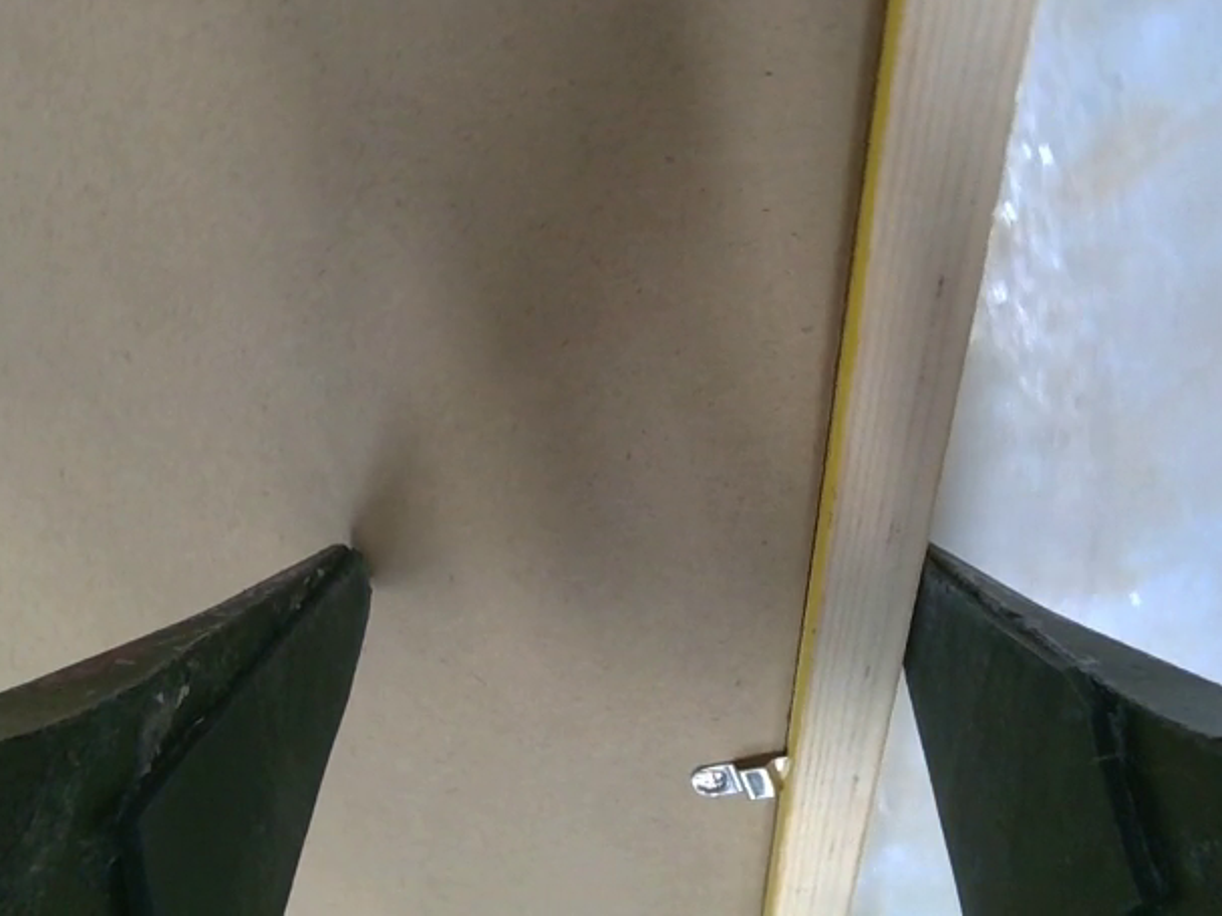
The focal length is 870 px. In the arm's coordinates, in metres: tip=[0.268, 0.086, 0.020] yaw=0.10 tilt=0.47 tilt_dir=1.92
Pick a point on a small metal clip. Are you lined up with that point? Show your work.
Small metal clip: pixel (751, 776)
Spot straight below the gripper: (630, 542)
Offset right in the picture: about 0.025 m
Offset up in the picture: about -0.054 m
Picture right, in the arm's axes = (cos(yaw), sin(yaw)) = (cos(0.10), sin(0.10)) = (0.995, 0.100)
Picture up, in the arm's axes = (-sin(yaw), cos(yaw)) = (-0.100, 0.995)
Move = offset right * picture right + offset up * picture up = 0.025 * (0.995, 0.100) + (-0.054) * (-0.100, 0.995) = (0.030, -0.051) m
Target = tip + move = (0.268, 0.086) + (0.030, -0.051) = (0.298, 0.035) m
Length of the move = sqrt(0.030^2 + (-0.051)^2) = 0.059 m
Lined up (within 0.02 m)? 0.059 >= 0.02, so no
